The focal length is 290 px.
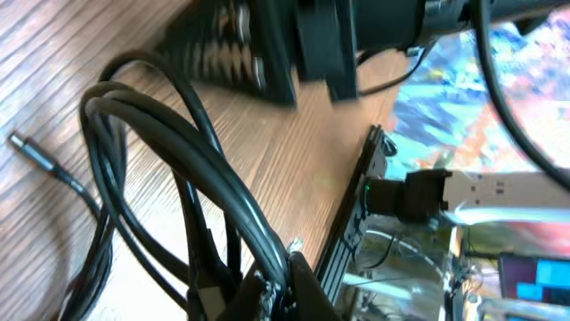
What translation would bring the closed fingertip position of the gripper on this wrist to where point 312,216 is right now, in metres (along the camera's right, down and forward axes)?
(0.040, 0.048, 0.338)

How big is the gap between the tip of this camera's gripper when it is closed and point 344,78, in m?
0.077

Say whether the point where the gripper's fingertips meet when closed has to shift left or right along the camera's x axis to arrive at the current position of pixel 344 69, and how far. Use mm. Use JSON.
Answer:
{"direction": "right", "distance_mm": 25}

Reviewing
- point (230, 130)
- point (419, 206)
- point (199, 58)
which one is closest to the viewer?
point (199, 58)

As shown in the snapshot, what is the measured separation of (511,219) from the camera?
0.335 meters

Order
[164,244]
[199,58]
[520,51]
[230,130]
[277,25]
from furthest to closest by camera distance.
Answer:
[520,51]
[230,130]
[164,244]
[199,58]
[277,25]

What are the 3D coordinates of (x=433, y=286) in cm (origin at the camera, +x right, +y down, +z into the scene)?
(68.7, 58.5, 133.8)

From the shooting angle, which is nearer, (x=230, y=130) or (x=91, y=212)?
(x=91, y=212)

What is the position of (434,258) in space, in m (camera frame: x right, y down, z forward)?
(0.694, 0.454, 1.347)

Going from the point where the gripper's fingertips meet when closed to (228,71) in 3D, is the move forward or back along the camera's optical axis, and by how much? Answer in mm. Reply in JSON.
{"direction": "forward", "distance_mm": 35}

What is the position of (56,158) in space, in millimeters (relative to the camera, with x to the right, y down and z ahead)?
(-157, -2, 196)

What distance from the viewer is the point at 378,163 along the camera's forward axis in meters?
0.544

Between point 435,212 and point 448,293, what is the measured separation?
117.5cm

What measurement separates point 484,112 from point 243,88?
40.34 inches

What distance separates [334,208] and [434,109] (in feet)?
2.319

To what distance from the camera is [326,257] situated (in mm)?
449

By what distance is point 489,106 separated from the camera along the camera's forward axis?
893 millimetres

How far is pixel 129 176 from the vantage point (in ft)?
0.762

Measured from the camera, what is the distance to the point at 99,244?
0.204 metres

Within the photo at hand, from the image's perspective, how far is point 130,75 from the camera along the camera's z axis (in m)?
0.230

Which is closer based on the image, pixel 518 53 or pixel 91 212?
pixel 91 212

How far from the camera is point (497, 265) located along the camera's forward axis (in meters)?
1.435

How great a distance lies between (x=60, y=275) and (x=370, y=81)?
1.805 ft

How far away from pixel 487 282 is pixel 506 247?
0.791 feet

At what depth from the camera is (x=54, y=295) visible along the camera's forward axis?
197 mm

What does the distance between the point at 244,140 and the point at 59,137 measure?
6.67 inches

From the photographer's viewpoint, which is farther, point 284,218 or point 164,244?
point 284,218
